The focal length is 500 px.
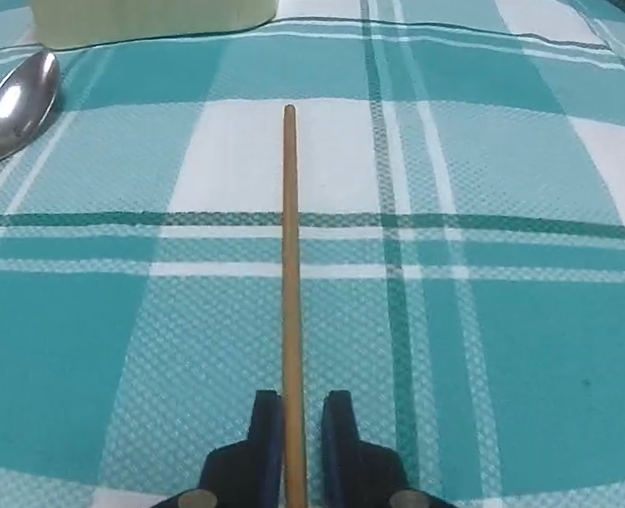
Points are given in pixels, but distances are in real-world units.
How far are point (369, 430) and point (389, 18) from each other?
25.8 centimetres

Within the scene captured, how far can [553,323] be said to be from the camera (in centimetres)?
14.3

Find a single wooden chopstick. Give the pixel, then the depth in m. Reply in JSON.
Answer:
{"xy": [292, 329], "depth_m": 0.139}

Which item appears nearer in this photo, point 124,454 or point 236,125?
point 124,454

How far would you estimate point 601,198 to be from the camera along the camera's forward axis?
0.18 m

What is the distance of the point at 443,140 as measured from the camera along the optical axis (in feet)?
0.67

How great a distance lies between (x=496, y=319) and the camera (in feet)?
0.47

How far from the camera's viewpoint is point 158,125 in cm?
21.1

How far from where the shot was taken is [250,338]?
0.463 feet

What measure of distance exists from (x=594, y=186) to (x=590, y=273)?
0.171 feet

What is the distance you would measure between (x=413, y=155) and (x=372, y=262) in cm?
5.9

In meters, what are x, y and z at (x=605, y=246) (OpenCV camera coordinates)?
(0.110, -0.004, 0.165)

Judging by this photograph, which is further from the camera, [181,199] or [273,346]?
[181,199]

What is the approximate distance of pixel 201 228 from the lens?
0.556ft

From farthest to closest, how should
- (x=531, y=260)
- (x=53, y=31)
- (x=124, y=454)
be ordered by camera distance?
(x=53, y=31) → (x=531, y=260) → (x=124, y=454)

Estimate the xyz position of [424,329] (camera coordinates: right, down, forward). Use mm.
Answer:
(33, 22, 143)

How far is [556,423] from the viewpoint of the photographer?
0.399ft

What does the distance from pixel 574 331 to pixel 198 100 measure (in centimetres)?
18.6
